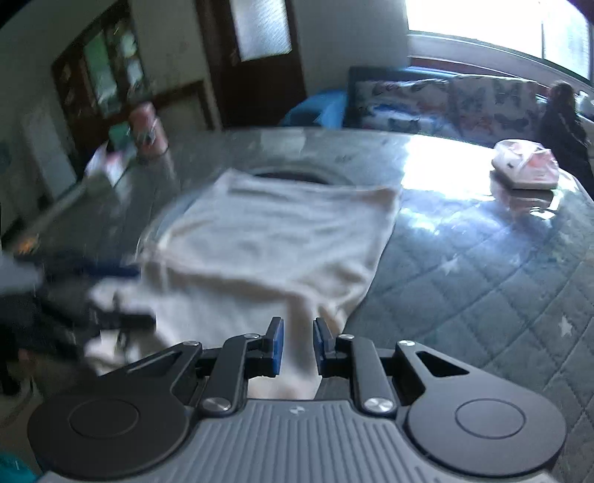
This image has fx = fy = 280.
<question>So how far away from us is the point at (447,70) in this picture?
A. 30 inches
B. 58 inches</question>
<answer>B</answer>
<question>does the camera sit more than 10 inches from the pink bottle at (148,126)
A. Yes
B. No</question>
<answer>A</answer>
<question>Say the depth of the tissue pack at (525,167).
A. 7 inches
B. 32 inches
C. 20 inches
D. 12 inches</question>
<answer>D</answer>
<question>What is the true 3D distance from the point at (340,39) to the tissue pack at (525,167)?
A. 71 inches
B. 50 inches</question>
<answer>A</answer>
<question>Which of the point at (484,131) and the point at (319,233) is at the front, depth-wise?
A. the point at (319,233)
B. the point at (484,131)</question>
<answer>A</answer>
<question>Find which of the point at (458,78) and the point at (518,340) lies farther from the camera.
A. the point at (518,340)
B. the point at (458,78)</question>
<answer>B</answer>
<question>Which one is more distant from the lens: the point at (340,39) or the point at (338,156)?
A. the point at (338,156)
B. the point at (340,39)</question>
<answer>B</answer>
